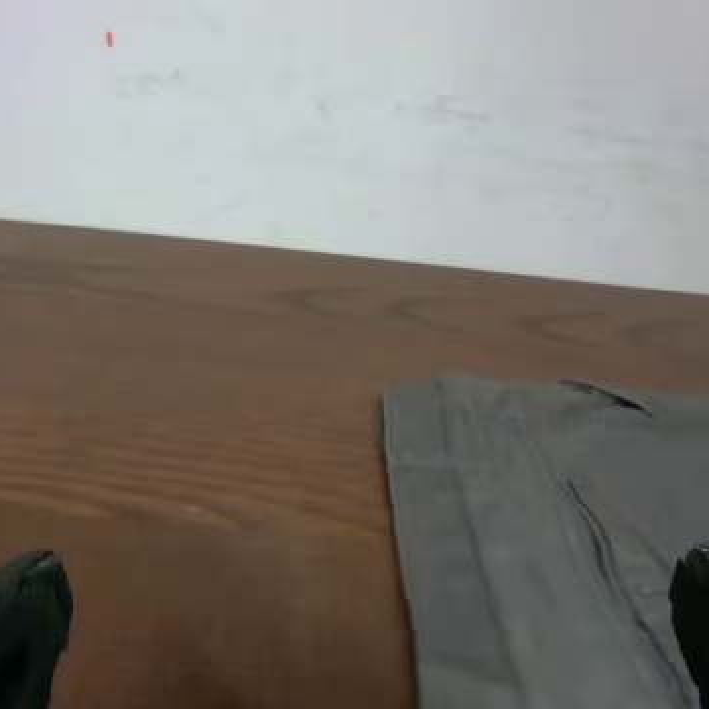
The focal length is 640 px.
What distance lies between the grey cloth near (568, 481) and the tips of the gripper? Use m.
0.299
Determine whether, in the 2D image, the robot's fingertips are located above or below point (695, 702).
above
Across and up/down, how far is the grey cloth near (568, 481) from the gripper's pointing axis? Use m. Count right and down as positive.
(0.113, 0.155)
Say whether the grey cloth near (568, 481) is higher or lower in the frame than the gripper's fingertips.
higher
